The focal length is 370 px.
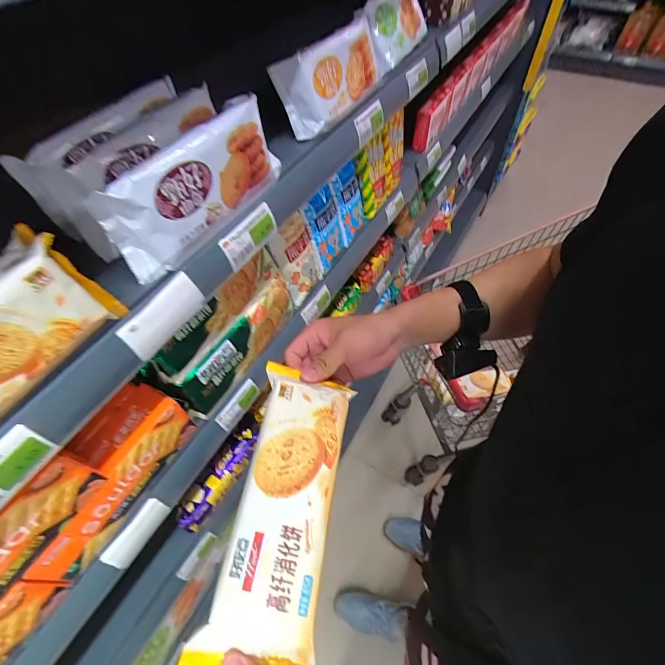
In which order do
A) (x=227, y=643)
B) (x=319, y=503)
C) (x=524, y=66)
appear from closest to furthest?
(x=227, y=643), (x=319, y=503), (x=524, y=66)

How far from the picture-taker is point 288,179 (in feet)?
1.483

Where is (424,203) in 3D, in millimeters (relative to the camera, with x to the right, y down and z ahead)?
(263, -367, 1063)

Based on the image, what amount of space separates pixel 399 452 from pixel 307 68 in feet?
4.015

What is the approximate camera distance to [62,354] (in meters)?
0.295

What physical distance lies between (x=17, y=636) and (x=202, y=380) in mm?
305

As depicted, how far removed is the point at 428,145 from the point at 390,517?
3.702 ft

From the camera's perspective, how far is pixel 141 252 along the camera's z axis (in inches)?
13.77

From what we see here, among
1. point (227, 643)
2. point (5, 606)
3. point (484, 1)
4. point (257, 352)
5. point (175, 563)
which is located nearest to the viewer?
point (227, 643)

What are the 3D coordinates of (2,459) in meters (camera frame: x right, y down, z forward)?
(-0.244, 0.094, 0.276)

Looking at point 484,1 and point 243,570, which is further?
point 484,1

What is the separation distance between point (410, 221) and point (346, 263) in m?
0.388

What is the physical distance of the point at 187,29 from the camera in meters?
0.397

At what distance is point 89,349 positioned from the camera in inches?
12.47

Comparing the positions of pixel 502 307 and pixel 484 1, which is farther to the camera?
pixel 484 1

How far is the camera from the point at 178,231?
352mm

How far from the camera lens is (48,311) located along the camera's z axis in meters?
0.280

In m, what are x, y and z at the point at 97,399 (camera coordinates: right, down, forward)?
(-0.208, 0.059, 0.331)

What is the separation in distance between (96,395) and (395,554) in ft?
3.756

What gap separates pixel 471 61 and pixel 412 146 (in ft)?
1.008

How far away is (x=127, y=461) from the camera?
0.432 m

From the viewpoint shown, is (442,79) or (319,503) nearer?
(319,503)

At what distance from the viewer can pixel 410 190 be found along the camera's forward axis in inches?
34.18
